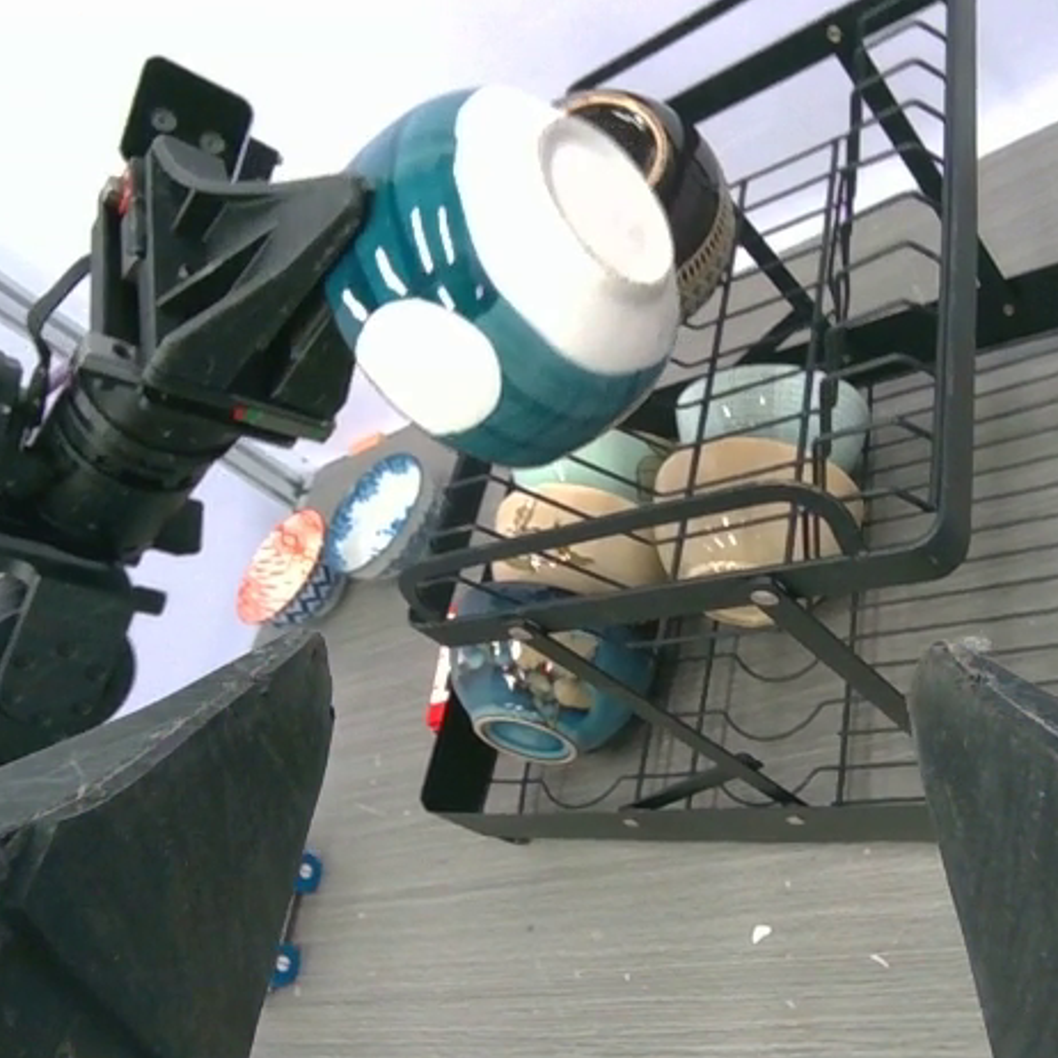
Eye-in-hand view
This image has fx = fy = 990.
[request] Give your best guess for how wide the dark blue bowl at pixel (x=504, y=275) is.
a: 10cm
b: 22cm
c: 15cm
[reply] a: 10cm
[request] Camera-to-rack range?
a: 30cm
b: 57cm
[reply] b: 57cm
